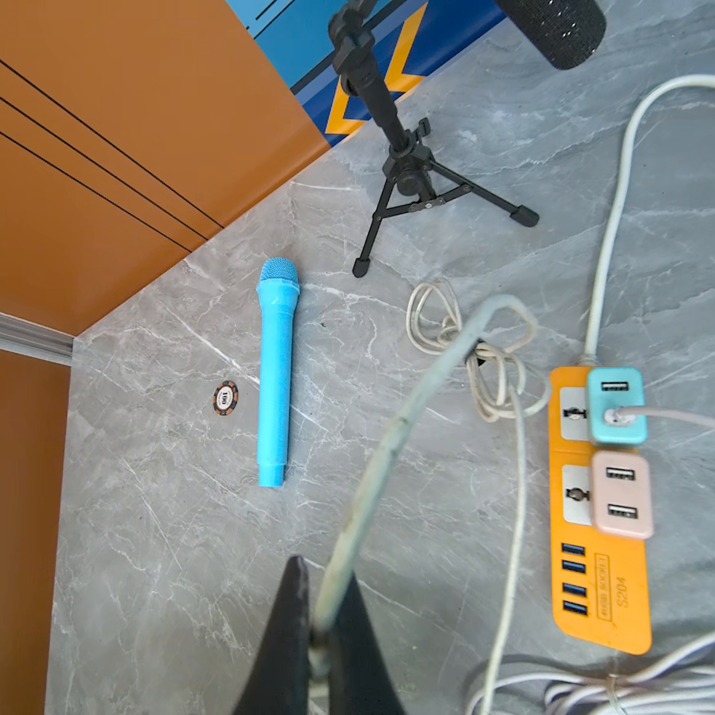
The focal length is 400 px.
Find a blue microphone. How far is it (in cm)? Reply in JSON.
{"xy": [277, 289], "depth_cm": 44.1}
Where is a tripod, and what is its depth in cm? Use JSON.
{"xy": [409, 167], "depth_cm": 33.7}
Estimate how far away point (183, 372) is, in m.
0.55
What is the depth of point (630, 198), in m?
0.32
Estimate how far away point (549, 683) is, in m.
0.27
